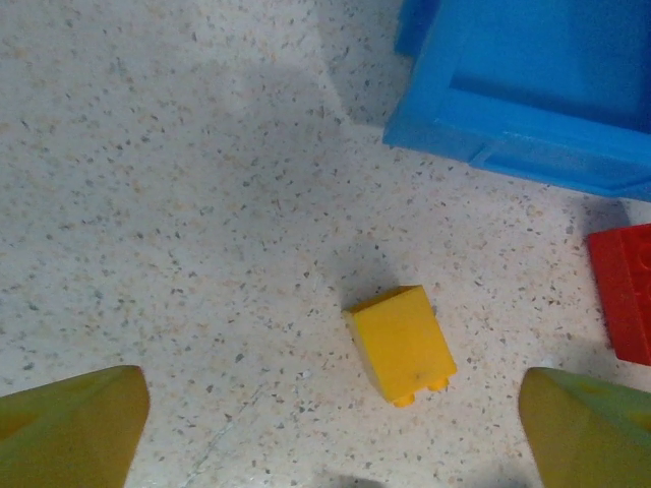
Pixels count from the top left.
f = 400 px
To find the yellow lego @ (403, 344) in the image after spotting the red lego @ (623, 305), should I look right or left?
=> left
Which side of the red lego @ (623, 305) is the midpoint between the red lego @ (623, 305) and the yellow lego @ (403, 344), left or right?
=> left
